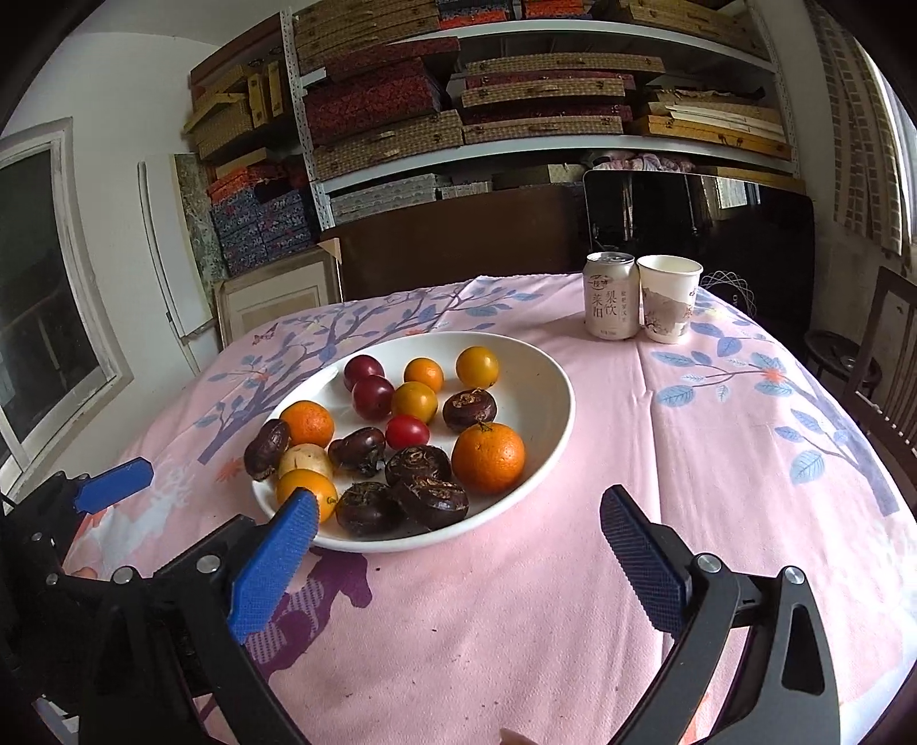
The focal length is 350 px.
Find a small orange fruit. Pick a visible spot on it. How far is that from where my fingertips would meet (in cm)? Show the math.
Where the fingertips would meet: at (463, 487), depth ≈ 12.9 cm
Small orange fruit: at (488, 454), depth ≈ 19.6 cm
Ahead = object depth − fingertip depth = 19.6 − 12.9 = 6.7 cm
Right of the fingertips ≈ 1.4 cm
Down from the fingertips ≈ -0.1 cm
Distance = √(ahead² + right² + down²) = √(6.7² + 1.4² + (-0.1)²) = 6.8 cm
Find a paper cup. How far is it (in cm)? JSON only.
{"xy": [666, 278], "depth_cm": 28.9}
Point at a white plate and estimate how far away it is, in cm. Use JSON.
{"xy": [533, 391], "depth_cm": 28.6}
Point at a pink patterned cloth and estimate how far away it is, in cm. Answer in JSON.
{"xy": [517, 624], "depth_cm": 14.6}
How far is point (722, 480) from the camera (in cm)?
17.7
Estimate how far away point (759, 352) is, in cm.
26.4
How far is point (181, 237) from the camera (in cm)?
103.2
